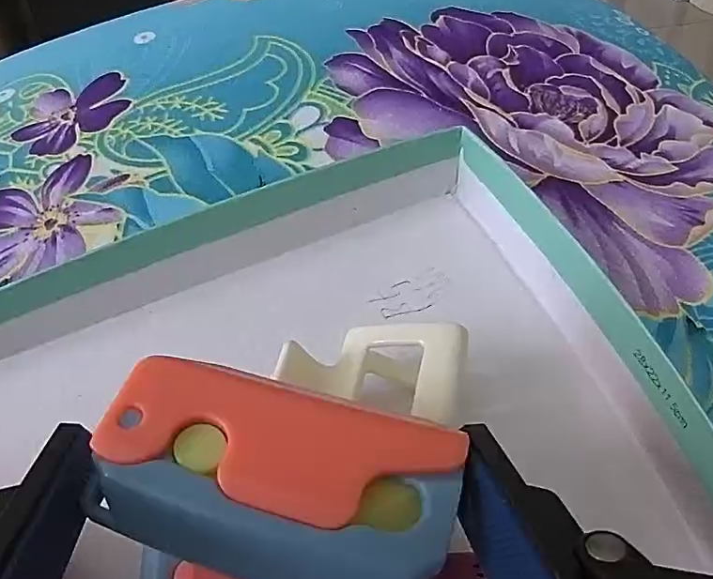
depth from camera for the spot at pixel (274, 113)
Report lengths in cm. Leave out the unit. 25.4
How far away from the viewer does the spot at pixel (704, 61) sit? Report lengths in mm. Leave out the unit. 1116
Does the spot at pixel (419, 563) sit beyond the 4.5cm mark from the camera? yep
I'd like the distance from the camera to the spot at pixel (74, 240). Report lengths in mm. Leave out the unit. 216
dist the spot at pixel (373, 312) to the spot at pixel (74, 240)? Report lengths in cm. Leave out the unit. 12.7
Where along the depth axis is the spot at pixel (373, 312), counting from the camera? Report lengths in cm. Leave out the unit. 19.0
